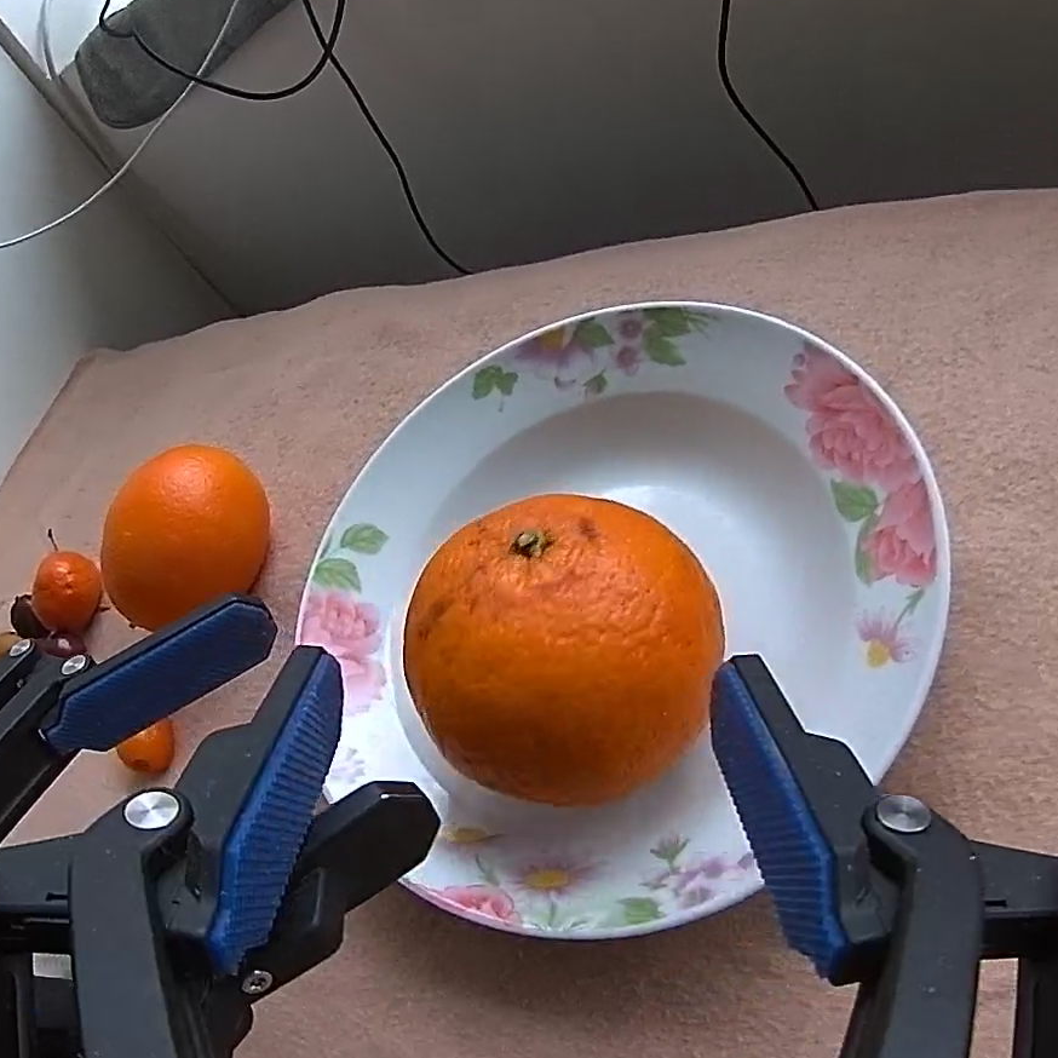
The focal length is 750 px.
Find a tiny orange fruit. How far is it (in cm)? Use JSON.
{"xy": [67, 587], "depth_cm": 30.6}
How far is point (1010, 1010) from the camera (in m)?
0.101
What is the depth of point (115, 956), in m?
0.051
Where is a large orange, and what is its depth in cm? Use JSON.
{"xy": [564, 631], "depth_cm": 13.1}
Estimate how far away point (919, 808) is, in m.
0.072
